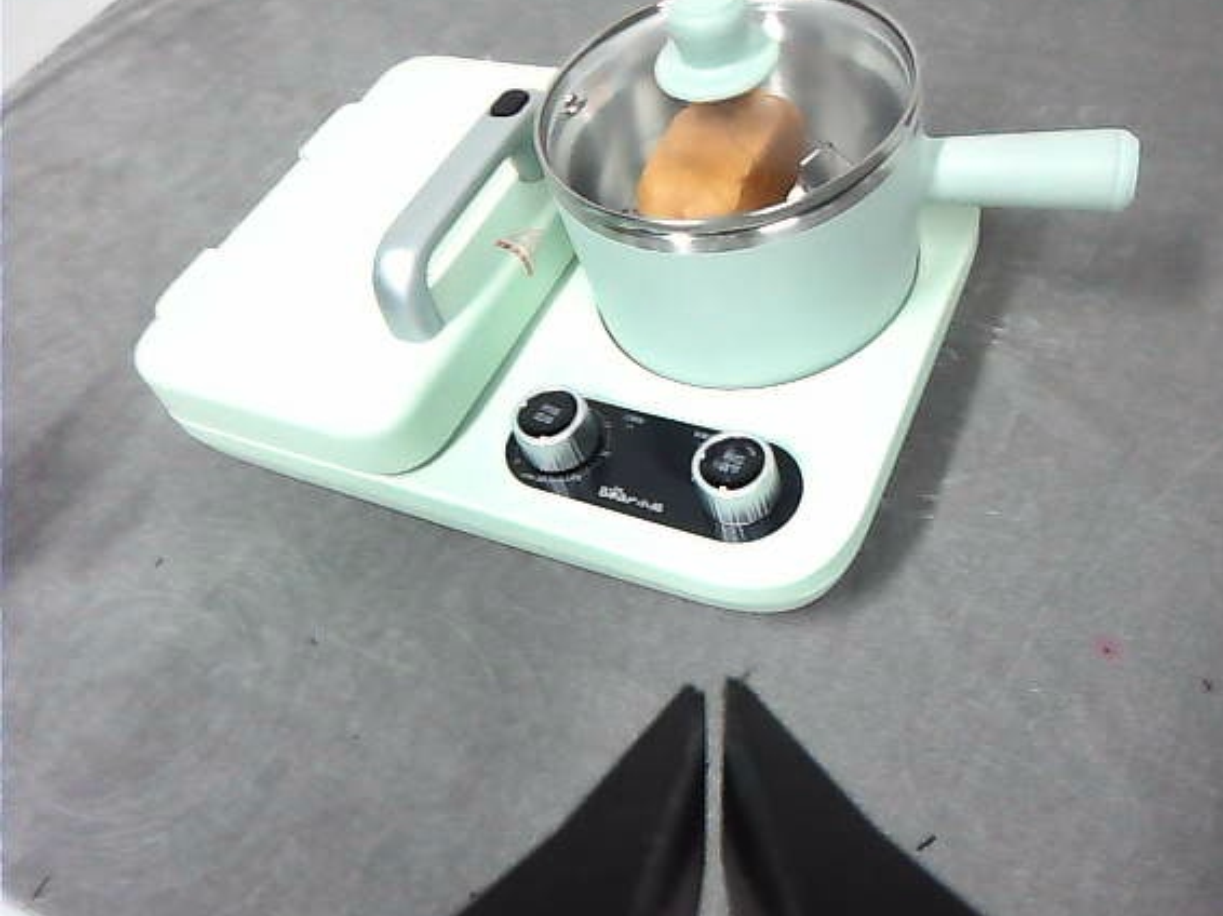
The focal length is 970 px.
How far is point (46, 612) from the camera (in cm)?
49.1
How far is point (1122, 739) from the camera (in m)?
0.37
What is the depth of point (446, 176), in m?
0.44
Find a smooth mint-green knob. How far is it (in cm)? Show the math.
Pixel: (718, 55)
Edges: (670, 38), (770, 38)
Size in the image = 770 - 670 = 100 px
Physical size ≈ 4.0 cm
Depth = focal length × physical size / size in the image = 970 × 4.0 / 100 = 38.8 cm
